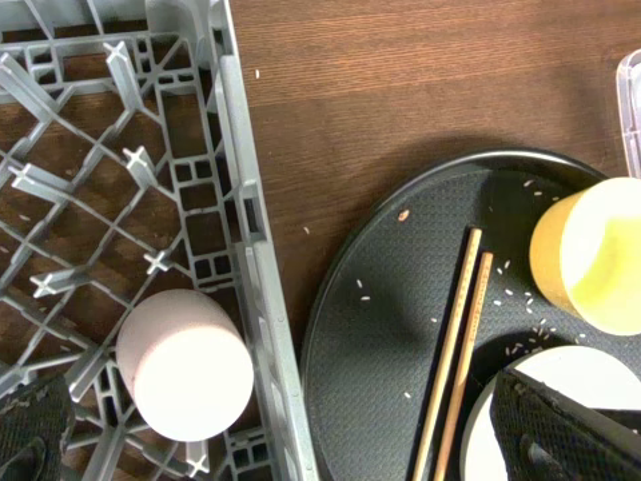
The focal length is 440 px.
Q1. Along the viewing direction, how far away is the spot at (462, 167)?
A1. 35 cm

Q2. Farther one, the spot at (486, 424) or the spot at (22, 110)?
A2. the spot at (486, 424)

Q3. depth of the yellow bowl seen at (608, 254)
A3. 38 cm

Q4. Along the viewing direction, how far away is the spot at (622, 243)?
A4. 38 cm

